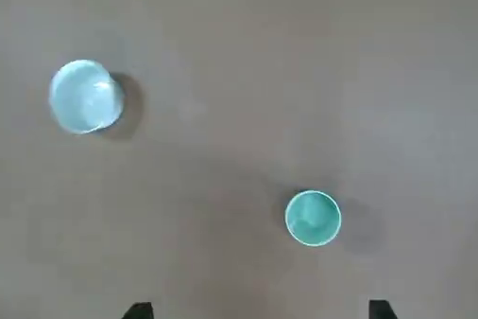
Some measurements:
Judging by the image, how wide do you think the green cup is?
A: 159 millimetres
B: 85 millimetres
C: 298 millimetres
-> B
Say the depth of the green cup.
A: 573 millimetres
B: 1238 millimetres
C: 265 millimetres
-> A
